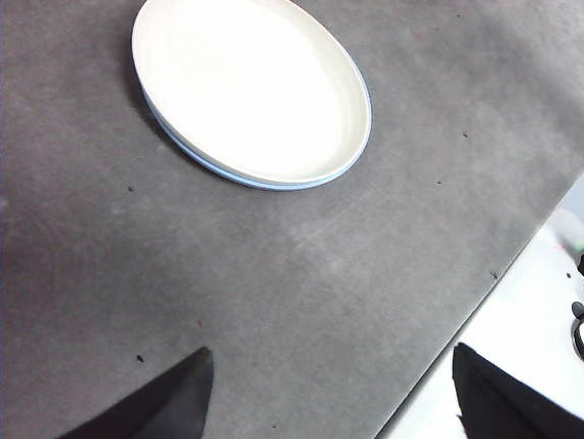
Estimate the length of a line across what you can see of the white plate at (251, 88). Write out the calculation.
Physical size ≈ 19.6 cm
Opposite edges: (143, 95), (368, 95)
Size in pixels = 368 − 143 = 225 px
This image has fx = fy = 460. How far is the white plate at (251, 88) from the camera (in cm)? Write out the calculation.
Depth = focal length × physical size / size in pixels = 460 × 19.6 / 225 = 40.1 cm
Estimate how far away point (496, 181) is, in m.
0.505
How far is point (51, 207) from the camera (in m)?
0.312
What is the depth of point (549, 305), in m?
0.465
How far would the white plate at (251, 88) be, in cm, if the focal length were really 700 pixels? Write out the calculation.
Depth = focal length × physical size / size in pixels = 700 × 19.6 / 225 = 61.0 cm
